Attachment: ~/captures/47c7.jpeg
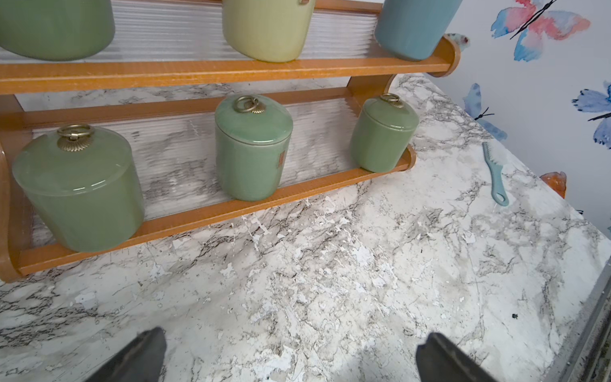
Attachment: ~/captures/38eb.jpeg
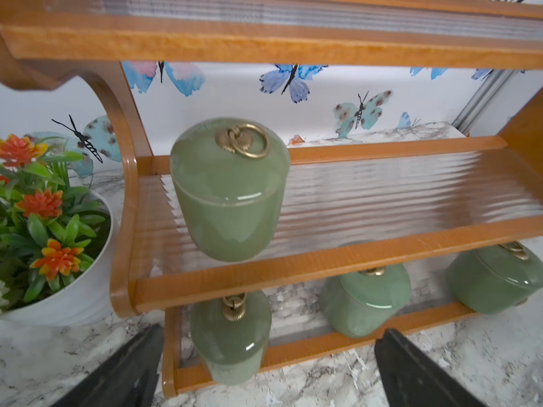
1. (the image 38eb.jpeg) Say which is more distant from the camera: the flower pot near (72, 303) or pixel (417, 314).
Pixel (417, 314)
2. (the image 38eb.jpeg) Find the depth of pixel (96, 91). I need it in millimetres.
Around 149 mm
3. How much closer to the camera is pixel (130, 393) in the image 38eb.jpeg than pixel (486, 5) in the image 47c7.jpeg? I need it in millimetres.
546 mm
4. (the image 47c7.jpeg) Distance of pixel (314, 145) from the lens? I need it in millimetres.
Around 424 mm
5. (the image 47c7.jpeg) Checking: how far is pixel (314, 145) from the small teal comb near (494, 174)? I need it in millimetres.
Around 359 mm
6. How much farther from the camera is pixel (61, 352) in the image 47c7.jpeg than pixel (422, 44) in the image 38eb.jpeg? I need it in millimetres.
98 mm
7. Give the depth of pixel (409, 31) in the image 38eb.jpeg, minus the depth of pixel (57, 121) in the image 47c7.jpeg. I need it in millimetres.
-180 mm
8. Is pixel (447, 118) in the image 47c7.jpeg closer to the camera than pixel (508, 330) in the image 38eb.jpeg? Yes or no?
No
